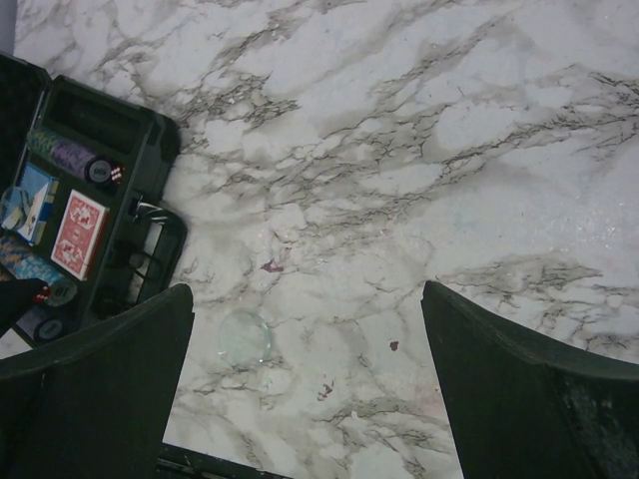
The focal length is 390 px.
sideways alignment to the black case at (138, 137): 19.8 cm left
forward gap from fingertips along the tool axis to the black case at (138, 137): 28.9 cm
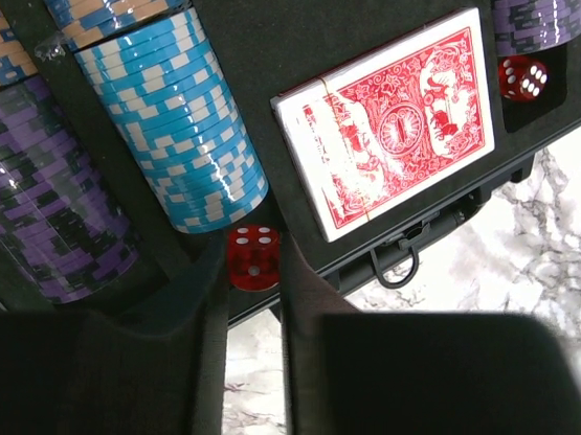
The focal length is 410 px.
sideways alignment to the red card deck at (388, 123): 5.2 cm right
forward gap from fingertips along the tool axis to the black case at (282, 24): 5.3 cm
